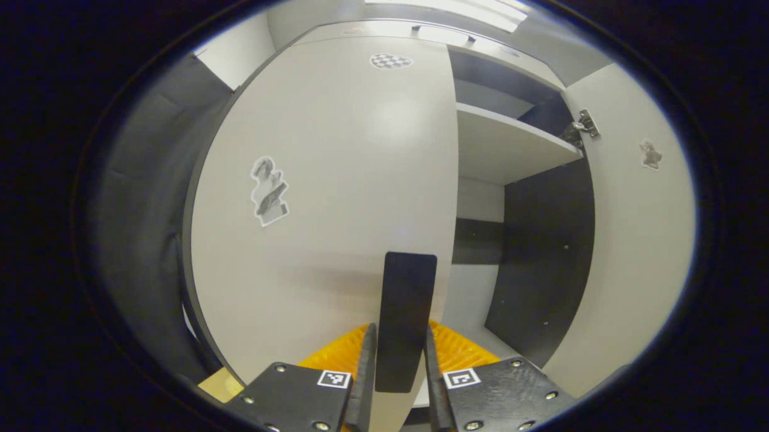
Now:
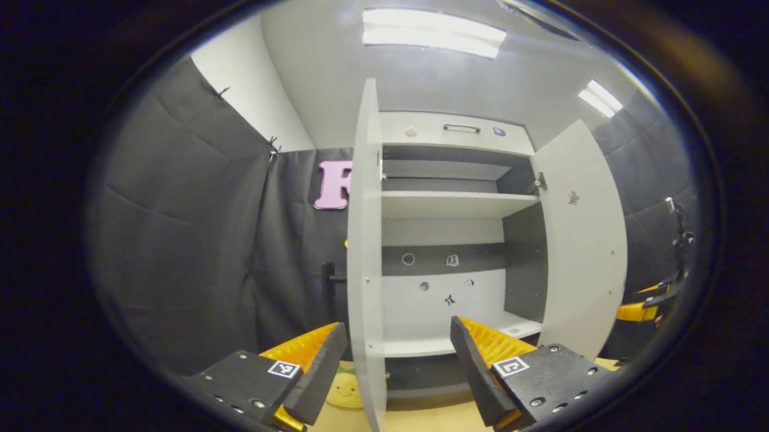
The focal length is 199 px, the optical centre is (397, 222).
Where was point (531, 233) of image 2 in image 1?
[551, 216]
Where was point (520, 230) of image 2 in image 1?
[536, 206]
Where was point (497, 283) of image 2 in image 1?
[482, 285]
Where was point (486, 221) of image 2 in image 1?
[480, 186]
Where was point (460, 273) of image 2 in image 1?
hidden
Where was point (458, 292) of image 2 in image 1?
hidden
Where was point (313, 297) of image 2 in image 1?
hidden
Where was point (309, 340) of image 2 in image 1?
on the gripper
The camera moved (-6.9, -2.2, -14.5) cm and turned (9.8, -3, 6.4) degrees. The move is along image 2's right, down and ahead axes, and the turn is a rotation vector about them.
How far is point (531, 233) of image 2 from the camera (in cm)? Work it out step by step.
Same point in image 1: (551, 216)
Lens distortion: too large to triangulate
Estimated depth ~ 28.1 cm
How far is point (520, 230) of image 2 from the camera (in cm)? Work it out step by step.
Same point in image 1: (536, 206)
Lens distortion: too large to triangulate
Estimated depth ~ 31.3 cm
